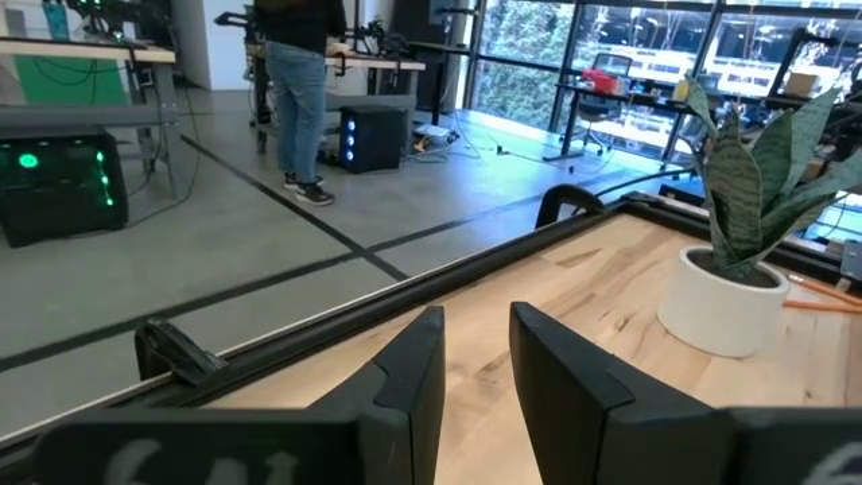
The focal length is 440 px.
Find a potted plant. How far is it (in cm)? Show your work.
Location: (719, 309)
Edges: (745, 355), (776, 116)
Size in the image = sqrt((776 - 745)^2 + (355 - 116)^2) = 241 px
True size ≈ 22.1 cm
Distance from the camera = focal length * true size / size in the image = 440 * 22.1 / 241 = 40.3 cm
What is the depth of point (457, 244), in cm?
266.7
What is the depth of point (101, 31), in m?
2.37
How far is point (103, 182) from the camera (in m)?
2.31
